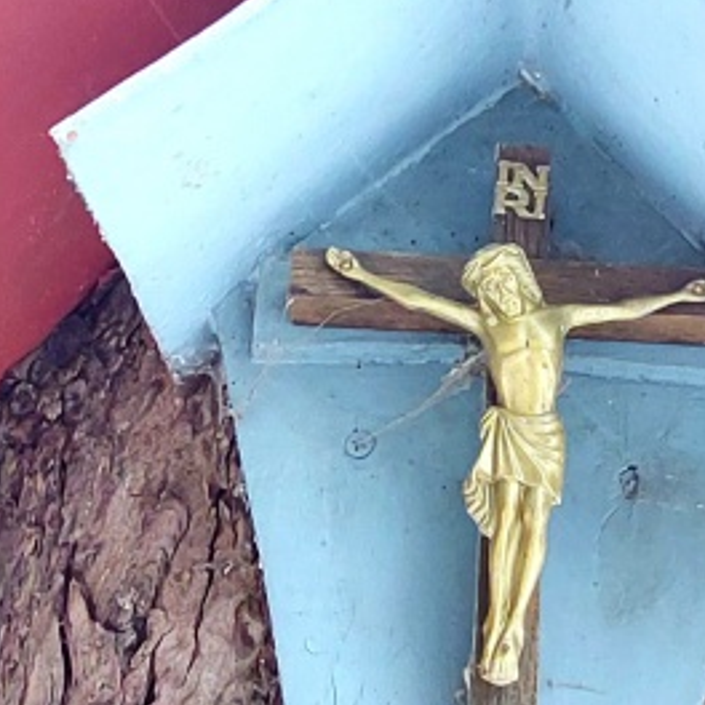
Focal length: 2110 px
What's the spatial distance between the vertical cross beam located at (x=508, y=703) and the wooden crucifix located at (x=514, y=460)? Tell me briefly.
2.9 inches or so.

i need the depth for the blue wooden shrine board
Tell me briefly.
27.7 inches.

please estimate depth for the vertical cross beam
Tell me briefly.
It's roughly 24.9 inches from the lens.

